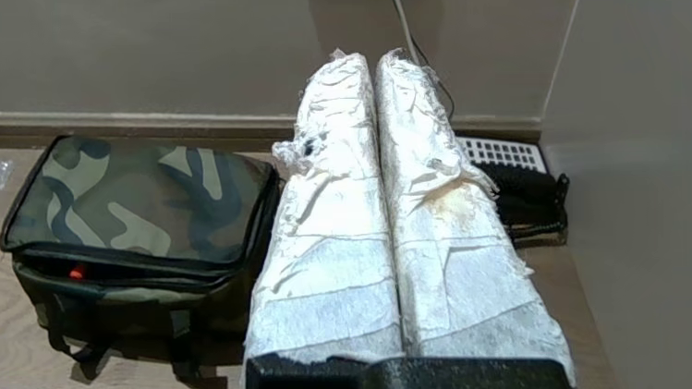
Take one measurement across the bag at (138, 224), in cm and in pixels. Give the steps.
Real size ≈ 25.1 cm
Endpoints: (125, 337), (148, 142)
Size in the image = √((148 - 125)² + (337 - 142)²) = 196 px
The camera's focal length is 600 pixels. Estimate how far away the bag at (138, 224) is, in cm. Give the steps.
Distance from the camera = focal length · real size / size in the image = 600 · 25.1 / 196 = 76.8 cm
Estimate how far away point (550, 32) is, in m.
0.923
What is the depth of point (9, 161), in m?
1.054
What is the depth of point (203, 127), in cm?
104.6
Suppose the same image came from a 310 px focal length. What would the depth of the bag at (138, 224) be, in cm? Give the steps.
Distance from the camera = focal length · real size / size in the image = 310 · 25.1 / 196 = 39.7 cm
